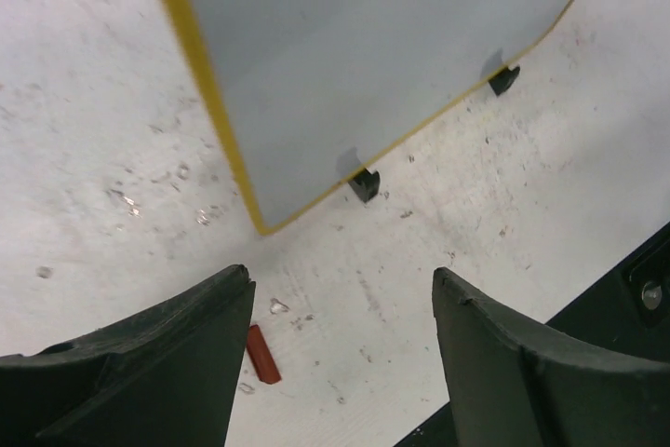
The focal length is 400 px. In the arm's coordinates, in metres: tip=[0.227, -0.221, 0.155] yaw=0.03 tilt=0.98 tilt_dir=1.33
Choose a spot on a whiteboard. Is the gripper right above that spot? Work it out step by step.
Whiteboard: pixel (327, 74)
Spot straight below the gripper: (272, 259)
Error right in the picture ~ -0.003 m
Error up in the picture ~ 0.079 m
Picture right, in the arm's axes = (cos(yaw), sin(yaw)) = (cos(0.03), sin(0.03)) = (1.000, 0.030)
Picture up, in the arm's axes = (-sin(yaw), cos(yaw)) = (-0.030, 1.000)
Move = error right * picture right + error up * picture up = -0.003 * (1.000, 0.030) + 0.079 * (-0.030, 1.000) = (-0.005, 0.079) m
New position = tip + move = (0.227, -0.221) + (-0.005, 0.079) = (0.222, -0.142) m
Distance to move = sqrt((-0.005)**2 + 0.079**2) = 0.079 m
Lined up (within 0.02 m)? 0.079 >= 0.02, so no
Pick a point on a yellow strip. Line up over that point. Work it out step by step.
Yellow strip: pixel (189, 44)
Spot straight below the gripper: (272, 259)
Error right in the picture ~ -0.053 m
Error up in the picture ~ 0.064 m
Picture right, in the arm's axes = (cos(yaw), sin(yaw)) = (cos(0.03), sin(0.03)) = (1.000, 0.030)
Picture up, in the arm's axes = (-sin(yaw), cos(yaw)) = (-0.030, 1.000)
Move = error right * picture right + error up * picture up = -0.053 * (1.000, 0.030) + 0.064 * (-0.030, 1.000) = (-0.055, 0.062) m
New position = tip + move = (0.227, -0.221) + (-0.055, 0.062) = (0.172, -0.159) m
Distance to move = sqrt((-0.055)**2 + 0.062**2) = 0.083 m
Lined up before the move (within 0.02 m)? 0.083 >= 0.02, so no
